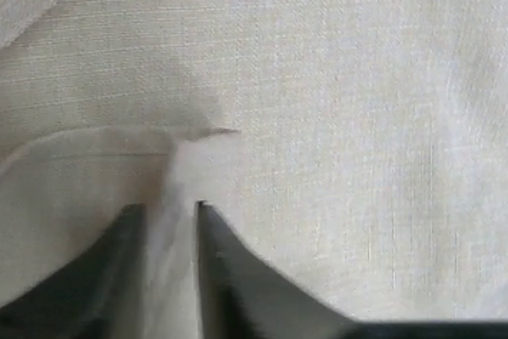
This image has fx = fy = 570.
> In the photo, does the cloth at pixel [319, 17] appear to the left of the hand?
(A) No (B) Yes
(A)
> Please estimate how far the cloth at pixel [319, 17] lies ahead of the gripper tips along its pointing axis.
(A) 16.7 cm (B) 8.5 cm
(B)
